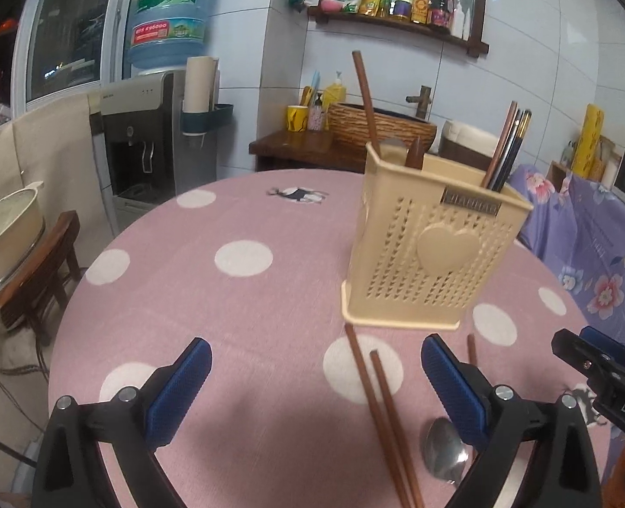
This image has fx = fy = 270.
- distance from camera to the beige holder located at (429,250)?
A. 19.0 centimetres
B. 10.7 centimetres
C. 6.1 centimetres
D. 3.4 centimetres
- A
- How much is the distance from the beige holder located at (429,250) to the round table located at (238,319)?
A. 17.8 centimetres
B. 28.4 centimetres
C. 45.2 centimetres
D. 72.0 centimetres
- A
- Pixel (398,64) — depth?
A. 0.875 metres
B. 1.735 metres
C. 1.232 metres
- A
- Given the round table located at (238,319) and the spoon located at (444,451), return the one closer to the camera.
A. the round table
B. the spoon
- B
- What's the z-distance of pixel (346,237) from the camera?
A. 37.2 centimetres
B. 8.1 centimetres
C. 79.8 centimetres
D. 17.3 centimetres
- A
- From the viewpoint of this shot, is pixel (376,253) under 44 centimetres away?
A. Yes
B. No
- A
